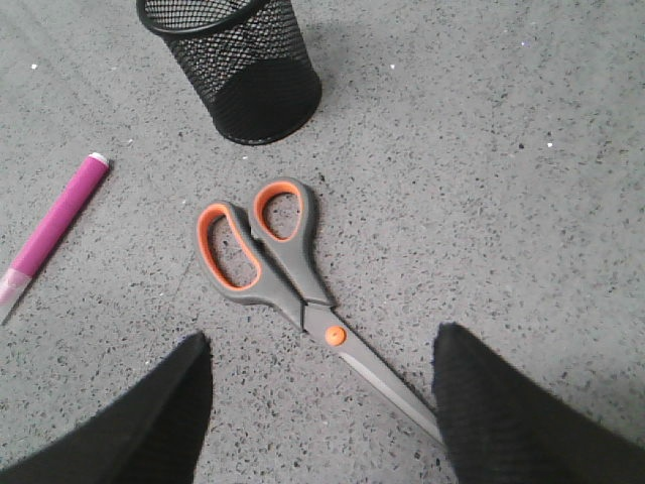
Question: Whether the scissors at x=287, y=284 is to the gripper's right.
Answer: No

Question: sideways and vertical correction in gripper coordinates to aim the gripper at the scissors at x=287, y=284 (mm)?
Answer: Left by 20 millimetres / down by 51 millimetres

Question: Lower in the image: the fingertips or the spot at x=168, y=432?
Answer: The spot at x=168, y=432

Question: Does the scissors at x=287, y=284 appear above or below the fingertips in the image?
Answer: Above

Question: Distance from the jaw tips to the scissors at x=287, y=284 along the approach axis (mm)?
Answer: 144 millimetres

